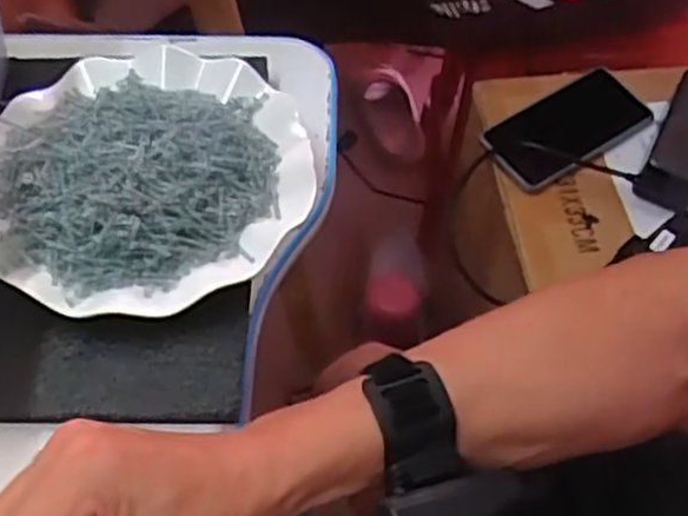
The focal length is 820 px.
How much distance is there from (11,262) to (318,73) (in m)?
0.241

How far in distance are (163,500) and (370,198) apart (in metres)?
0.868

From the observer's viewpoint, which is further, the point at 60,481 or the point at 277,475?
the point at 277,475

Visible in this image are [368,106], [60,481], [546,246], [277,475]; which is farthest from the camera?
[368,106]

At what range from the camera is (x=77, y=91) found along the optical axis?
1.608 feet

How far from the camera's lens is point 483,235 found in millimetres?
777

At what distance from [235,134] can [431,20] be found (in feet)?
1.707

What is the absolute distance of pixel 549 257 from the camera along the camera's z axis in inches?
28.53

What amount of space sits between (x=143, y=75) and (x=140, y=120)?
0.046 m

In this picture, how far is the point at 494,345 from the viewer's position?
1.305ft

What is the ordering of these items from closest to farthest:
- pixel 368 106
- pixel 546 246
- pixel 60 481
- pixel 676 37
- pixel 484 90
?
pixel 60 481, pixel 546 246, pixel 484 90, pixel 676 37, pixel 368 106

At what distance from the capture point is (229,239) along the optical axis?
0.433 metres

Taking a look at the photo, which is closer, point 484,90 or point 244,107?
point 244,107

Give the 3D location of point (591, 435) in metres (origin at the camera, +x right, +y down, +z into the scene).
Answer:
(0.120, 0.086, 0.400)

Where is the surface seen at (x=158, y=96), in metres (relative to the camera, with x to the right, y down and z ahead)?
(-0.110, -0.096, 0.482)

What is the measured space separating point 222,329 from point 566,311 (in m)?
0.173

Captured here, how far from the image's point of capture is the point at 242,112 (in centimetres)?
48.0

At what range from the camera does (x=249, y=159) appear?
452 millimetres

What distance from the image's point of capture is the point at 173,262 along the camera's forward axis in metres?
0.422

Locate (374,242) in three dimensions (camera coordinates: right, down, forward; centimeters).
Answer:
(4.4, -2.3, 118.9)

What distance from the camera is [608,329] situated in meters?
0.393

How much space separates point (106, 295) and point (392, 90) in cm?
108.4

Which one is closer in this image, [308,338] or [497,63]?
[497,63]
